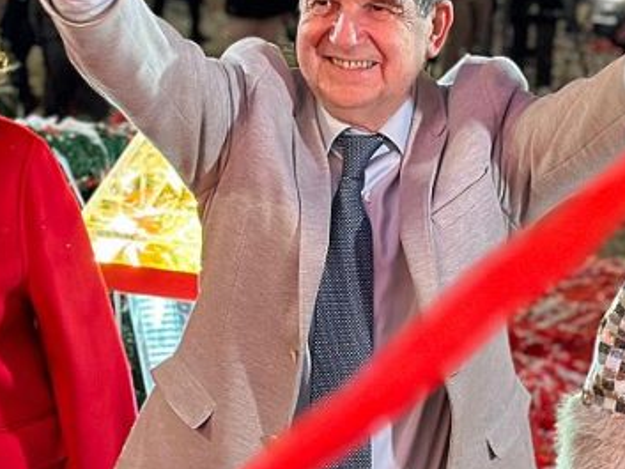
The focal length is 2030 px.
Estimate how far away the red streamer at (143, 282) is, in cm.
402.3
